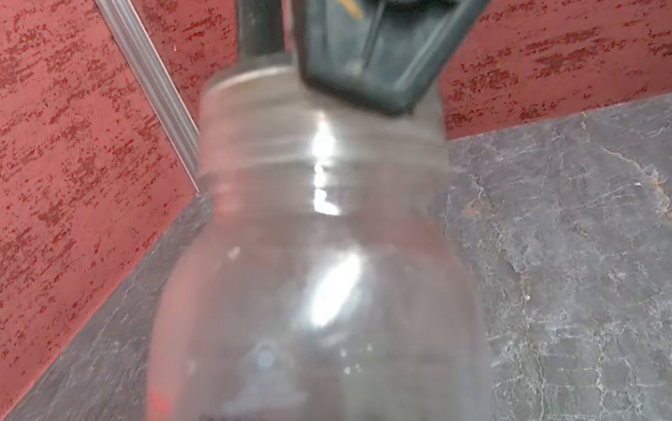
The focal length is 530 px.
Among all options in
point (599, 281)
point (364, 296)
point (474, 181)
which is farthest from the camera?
point (474, 181)

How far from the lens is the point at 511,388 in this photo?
34.4 cm

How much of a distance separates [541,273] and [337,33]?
38.3 centimetres

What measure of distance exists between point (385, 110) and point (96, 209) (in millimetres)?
703

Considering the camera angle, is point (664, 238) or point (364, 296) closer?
point (364, 296)

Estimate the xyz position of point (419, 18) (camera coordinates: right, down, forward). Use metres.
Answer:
(0.011, -0.023, 0.067)

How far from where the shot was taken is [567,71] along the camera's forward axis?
2.014ft

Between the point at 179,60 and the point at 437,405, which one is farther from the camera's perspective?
the point at 179,60

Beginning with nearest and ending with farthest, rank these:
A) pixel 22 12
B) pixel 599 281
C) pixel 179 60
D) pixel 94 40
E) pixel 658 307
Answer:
1. pixel 658 307
2. pixel 599 281
3. pixel 22 12
4. pixel 94 40
5. pixel 179 60

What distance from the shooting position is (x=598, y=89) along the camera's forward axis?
0.615 m

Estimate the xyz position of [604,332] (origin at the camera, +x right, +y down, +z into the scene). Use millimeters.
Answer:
(168, 70, 349)

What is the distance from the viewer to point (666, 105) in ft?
1.676

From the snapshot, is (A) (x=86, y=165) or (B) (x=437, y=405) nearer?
(B) (x=437, y=405)

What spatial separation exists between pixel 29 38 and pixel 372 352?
0.715m

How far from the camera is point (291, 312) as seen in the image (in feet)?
0.212

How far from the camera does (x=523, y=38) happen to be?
1.993ft

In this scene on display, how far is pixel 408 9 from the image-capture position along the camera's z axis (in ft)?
0.218

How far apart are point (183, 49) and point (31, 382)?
44.6 cm

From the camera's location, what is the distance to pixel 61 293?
2.091 feet

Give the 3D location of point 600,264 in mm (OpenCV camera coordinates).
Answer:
(188, 34, 393)

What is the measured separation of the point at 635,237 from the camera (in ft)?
1.314

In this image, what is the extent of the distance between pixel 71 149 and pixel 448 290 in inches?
27.47

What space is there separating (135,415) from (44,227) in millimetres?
277
